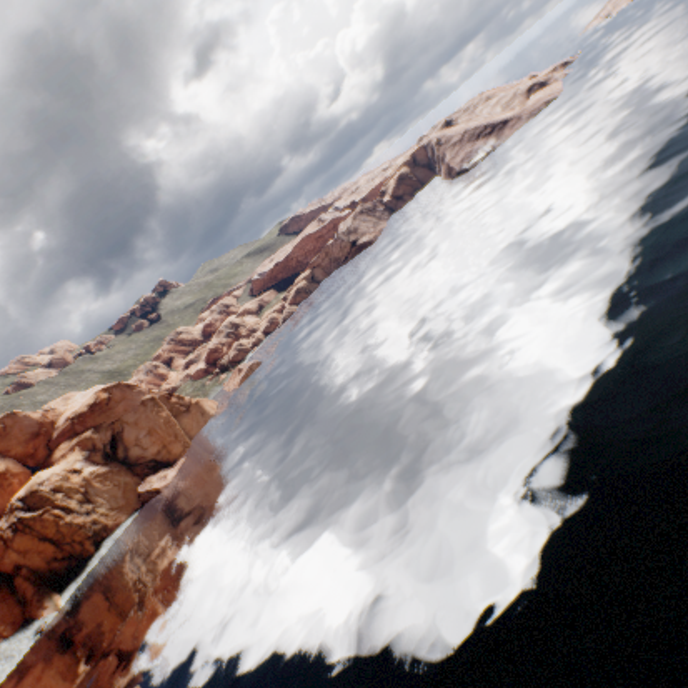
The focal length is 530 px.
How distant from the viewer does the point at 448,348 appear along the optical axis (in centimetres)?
5767

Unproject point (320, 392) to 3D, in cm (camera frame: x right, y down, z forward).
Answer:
(-359, 683, 7469)

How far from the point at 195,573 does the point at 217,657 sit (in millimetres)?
15477

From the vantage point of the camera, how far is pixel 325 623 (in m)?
36.1

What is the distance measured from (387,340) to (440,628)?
152 ft

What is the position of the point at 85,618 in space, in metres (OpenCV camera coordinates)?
(-33.48, 35.52, 66.28)

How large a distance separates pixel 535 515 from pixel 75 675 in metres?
52.7

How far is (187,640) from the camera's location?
150ft

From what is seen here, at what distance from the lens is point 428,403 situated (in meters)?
50.9

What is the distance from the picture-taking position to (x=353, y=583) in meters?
37.4

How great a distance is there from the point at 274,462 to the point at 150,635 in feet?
74.2

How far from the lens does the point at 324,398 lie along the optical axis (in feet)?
235

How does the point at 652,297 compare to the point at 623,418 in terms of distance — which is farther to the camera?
the point at 652,297

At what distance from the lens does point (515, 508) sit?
109 ft

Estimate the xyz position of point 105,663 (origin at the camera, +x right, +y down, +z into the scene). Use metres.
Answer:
(-24.44, 32.66, 52.63)

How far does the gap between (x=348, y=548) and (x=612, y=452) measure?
1985 cm

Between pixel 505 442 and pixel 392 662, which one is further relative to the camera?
pixel 505 442

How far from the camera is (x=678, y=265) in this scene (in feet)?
139

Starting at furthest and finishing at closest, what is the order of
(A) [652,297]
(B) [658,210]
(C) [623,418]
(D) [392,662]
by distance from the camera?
(B) [658,210]
(A) [652,297]
(C) [623,418]
(D) [392,662]

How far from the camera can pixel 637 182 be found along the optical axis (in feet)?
195

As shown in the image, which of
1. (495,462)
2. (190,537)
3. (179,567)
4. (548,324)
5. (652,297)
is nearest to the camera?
(495,462)

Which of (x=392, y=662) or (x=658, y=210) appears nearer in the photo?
(x=392, y=662)

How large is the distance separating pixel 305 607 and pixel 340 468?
15.4 m
